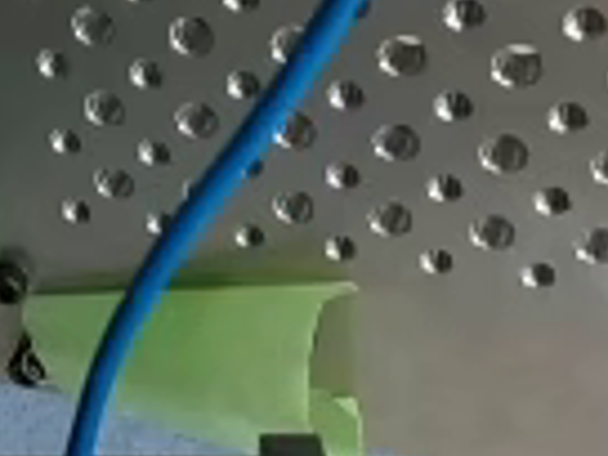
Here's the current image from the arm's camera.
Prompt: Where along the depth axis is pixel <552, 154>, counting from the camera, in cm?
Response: 26.9 centimeters.

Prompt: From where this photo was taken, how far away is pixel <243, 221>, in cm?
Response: It's roughly 29.7 centimeters from the lens.

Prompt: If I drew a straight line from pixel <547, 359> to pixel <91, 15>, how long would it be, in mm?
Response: It's about 125 millimeters.

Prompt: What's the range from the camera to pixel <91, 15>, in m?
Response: 0.270 meters.

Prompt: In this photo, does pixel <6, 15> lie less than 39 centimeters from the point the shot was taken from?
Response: Yes.

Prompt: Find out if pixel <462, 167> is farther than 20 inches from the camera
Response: No.

